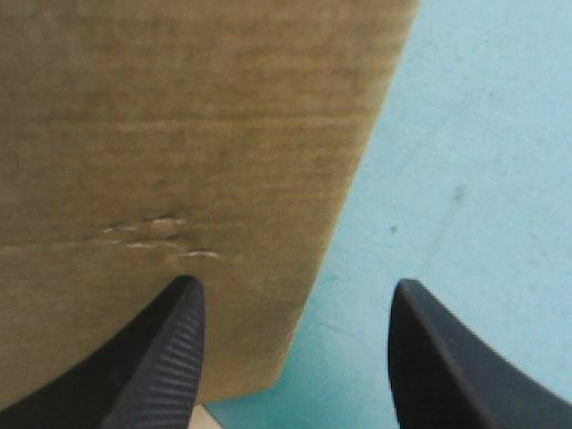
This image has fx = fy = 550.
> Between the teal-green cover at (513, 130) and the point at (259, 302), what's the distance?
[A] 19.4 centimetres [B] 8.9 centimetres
A
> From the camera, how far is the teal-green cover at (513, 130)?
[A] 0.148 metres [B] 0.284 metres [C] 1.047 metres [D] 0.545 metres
B
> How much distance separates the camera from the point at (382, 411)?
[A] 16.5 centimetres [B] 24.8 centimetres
B
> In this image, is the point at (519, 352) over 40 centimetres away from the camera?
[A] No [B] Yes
A
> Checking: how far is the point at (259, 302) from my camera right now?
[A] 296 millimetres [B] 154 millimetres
B
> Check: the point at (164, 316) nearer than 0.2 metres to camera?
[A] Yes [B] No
A
